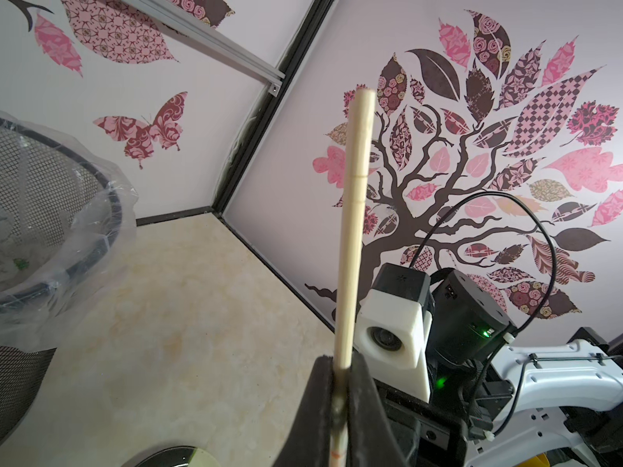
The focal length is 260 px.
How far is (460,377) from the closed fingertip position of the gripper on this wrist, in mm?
201

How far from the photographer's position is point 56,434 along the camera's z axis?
351 mm

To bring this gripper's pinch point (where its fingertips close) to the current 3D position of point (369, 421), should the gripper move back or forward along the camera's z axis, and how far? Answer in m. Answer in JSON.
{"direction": "back", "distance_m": 0.031}

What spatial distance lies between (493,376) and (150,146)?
0.722 m

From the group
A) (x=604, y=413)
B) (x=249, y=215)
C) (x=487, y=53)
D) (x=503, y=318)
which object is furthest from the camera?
(x=249, y=215)

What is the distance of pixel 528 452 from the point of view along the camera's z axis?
0.349m

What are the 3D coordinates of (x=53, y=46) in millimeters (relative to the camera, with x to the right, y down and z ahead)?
(-358, -245, 393)

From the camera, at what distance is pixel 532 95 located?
531 millimetres

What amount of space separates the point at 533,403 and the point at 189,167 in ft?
2.660

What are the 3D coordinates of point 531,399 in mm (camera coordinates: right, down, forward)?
(238, 168, 267)

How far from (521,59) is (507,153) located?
193mm

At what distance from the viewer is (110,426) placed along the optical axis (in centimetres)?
38.0

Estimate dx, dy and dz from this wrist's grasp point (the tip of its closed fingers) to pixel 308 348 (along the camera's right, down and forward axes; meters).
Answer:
(-0.013, 0.220, 0.569)

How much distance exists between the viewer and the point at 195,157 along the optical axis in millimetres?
727

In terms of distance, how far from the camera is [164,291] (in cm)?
56.4

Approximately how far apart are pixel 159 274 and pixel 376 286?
0.562 meters

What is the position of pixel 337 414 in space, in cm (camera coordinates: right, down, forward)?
(0.8, 5.0, 7.9)

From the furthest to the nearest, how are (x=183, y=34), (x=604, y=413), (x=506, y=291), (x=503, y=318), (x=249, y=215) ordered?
1. (x=249, y=215)
2. (x=506, y=291)
3. (x=183, y=34)
4. (x=604, y=413)
5. (x=503, y=318)

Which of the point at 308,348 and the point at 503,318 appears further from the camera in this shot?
the point at 308,348

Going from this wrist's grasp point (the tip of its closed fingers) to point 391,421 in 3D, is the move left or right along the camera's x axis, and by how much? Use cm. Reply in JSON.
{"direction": "right", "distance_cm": 4.0}

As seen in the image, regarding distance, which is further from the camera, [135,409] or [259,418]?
[259,418]

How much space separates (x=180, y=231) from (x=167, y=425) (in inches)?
16.53

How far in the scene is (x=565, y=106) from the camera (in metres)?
0.509

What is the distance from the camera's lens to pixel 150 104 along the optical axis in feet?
1.796

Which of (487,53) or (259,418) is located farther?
(487,53)

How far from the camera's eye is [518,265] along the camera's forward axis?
611 mm

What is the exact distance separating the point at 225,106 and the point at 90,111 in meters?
0.286
